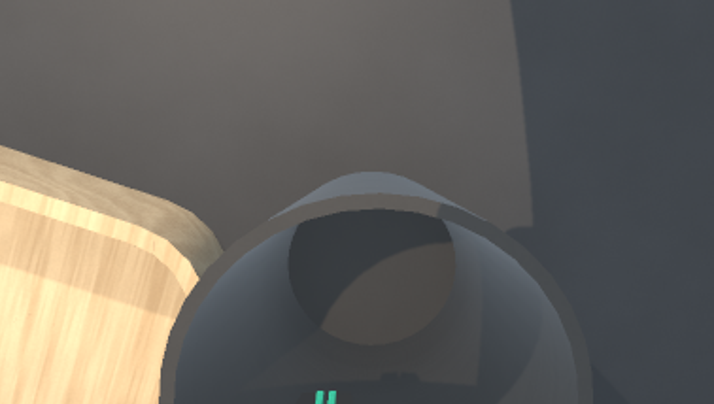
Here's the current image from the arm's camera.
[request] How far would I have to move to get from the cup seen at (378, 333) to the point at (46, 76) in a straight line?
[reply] 133 millimetres
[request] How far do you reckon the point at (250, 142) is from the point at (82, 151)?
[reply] 54 millimetres
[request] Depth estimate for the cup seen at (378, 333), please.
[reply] 281 millimetres
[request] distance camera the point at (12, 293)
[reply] 281 millimetres
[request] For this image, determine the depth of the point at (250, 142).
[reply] 274 millimetres
